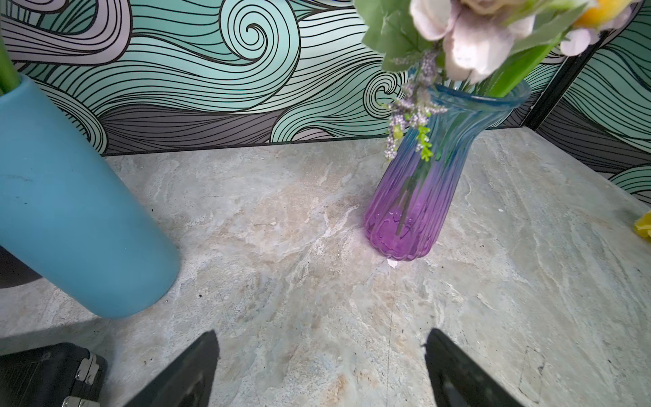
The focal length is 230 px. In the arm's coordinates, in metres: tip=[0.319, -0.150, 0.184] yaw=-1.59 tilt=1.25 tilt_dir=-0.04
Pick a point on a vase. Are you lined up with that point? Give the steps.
Vase: pixel (409, 208)
Where the gripper would land if it went straight down: (311, 402)
Gap right in the picture ≈ 0.108 m
Gap up in the picture ≈ 0.157 m
Picture right, in the arm's axes = (cos(yaw), sin(yaw)) = (cos(-1.59), sin(-1.59)) = (-0.019, -1.000)
Picture up, in the arm's axes = (-sin(yaw), cos(yaw)) = (1.000, -0.019)
Move = gap right · picture right + gap up · picture up = 0.108 · (-0.019, -1.000) + 0.157 · (1.000, -0.019) = (0.155, -0.111) m
New position = tip + move = (0.319, -0.150) + (0.155, -0.111) = (0.474, -0.261) m
Length of the move = √(0.155² + (-0.111)²) = 0.191 m
Lined up (within 0.02 m)? 0.191 ≥ 0.02, so no
